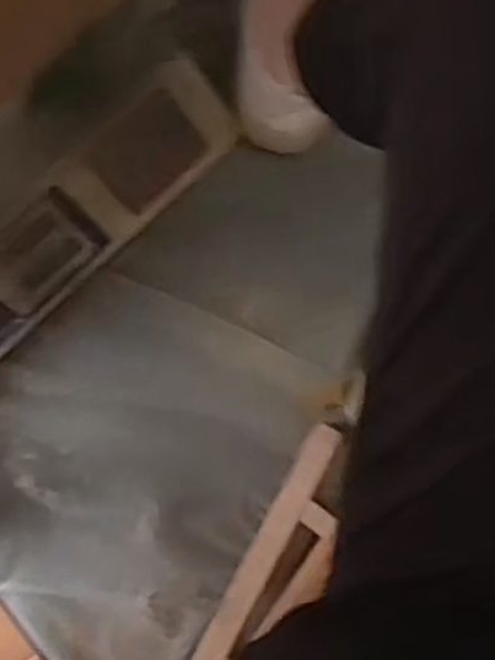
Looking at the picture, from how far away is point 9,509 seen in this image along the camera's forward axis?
0.742 metres

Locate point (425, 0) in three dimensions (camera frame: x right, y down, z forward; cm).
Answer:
(9.2, -16.9, 46.8)

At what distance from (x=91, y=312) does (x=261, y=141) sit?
193 mm

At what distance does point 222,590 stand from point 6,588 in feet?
0.574

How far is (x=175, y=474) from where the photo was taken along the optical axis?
743mm

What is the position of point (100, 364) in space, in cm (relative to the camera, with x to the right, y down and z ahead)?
(-12.0, 2.8, 74.0)

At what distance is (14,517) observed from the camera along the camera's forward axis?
743 millimetres

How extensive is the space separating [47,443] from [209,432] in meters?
0.132

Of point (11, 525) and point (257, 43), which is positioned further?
point (11, 525)

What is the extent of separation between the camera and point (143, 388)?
744 millimetres

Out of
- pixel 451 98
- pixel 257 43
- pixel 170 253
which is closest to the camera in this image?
pixel 451 98

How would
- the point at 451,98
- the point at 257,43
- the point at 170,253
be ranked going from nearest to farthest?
the point at 451,98, the point at 257,43, the point at 170,253

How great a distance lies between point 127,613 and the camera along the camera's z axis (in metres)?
0.744

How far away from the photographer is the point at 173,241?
0.724 metres

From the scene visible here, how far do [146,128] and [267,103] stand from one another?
9.3cm

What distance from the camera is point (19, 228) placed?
2.114 ft

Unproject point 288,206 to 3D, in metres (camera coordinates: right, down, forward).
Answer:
(0.031, -0.095, 0.701)

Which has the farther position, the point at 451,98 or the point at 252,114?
the point at 252,114

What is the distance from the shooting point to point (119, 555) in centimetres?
74.3

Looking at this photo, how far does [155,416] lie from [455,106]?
0.381m

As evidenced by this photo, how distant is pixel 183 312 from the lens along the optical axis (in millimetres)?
736

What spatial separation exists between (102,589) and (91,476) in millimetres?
91
